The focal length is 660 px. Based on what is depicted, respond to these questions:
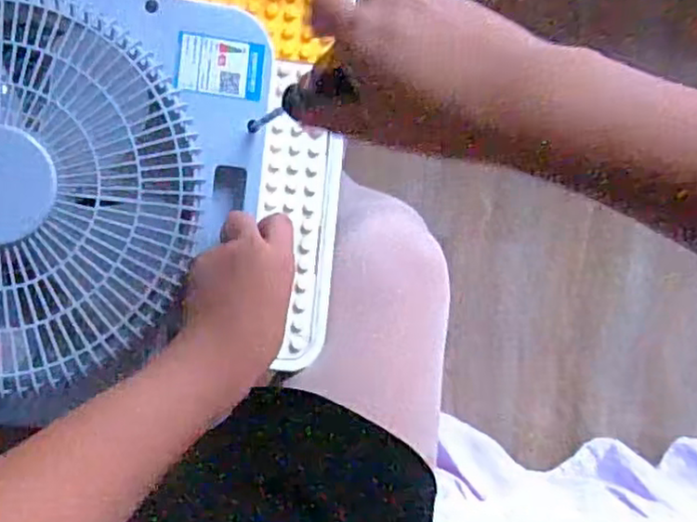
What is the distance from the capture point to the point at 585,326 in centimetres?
109.6

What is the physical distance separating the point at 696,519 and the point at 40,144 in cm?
81.2

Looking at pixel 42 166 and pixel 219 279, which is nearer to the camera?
pixel 42 166

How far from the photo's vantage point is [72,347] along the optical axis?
15.16 inches

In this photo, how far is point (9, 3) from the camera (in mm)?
363

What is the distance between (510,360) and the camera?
43.40 inches

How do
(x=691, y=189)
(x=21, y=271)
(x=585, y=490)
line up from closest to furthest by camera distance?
(x=691, y=189), (x=21, y=271), (x=585, y=490)

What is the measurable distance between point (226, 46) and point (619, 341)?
82.2cm

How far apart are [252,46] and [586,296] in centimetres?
76.3

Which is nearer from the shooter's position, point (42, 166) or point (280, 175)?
point (42, 166)

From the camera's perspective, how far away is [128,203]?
1.301ft

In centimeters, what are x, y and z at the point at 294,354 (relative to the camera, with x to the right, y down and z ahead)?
(-4.8, 7.5, 54.9)

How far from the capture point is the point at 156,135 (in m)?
0.400

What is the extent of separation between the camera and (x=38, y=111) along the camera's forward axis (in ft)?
1.231

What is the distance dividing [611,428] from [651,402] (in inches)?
2.66

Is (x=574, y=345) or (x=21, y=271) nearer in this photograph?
(x=21, y=271)

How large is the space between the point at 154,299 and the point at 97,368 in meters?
0.055

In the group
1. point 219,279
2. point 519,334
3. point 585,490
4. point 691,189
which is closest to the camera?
point 691,189

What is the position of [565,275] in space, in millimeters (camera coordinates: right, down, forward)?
(311, 17, 1086)

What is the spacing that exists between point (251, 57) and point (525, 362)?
76.8 cm

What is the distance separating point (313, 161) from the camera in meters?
0.554

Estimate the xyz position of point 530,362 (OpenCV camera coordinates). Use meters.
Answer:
(0.262, 0.151, 1.105)

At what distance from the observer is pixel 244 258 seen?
1.427 ft
